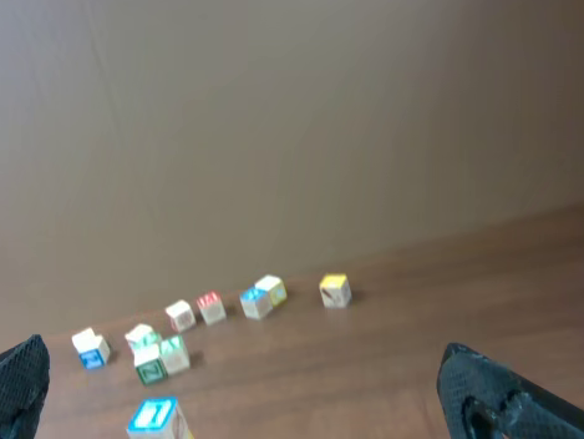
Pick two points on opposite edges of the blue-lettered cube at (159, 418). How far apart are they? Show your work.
Real size ~ 3.8 cm
Edge pixels: (132, 418), (184, 418)
Apparent size = 184 - 132 = 52 px
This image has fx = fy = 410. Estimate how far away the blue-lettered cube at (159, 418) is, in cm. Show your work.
Depth = focal length * real size / apparent size = 410 * 3.8 / 52 = 30.0 cm
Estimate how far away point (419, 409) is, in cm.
33.9
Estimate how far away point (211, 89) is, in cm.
57.9
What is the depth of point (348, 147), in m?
0.59
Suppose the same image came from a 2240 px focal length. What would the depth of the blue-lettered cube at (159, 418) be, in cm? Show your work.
Depth = focal length * real size / apparent size = 2240 * 3.8 / 52 = 163.7 cm
